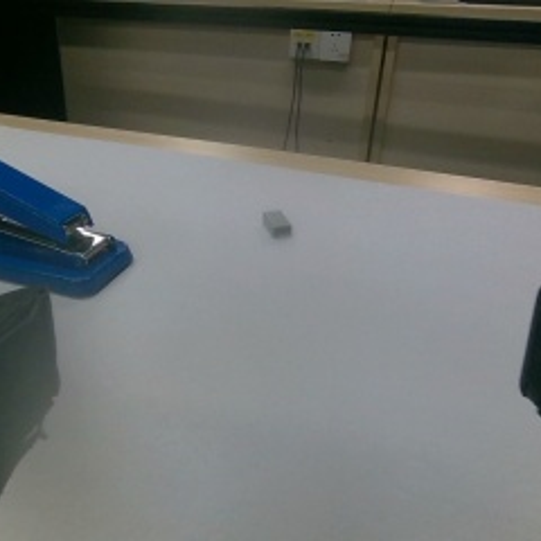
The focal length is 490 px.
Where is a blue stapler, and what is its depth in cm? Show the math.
Pixel: (10, 231)
Edges: (2, 278), (29, 178)
Size in pixels = √((29 − 2)² + (278 − 178)²) = 104 px
Real size ≈ 5.8 cm
Distance from the camera = focal length × real size ÷ size in pixels = 490 × 5.8 ÷ 104 = 27.3 cm
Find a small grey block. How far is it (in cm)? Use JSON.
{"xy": [278, 226], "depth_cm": 31.9}
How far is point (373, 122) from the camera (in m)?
1.451
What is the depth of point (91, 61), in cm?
157.3
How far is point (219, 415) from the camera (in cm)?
19.6
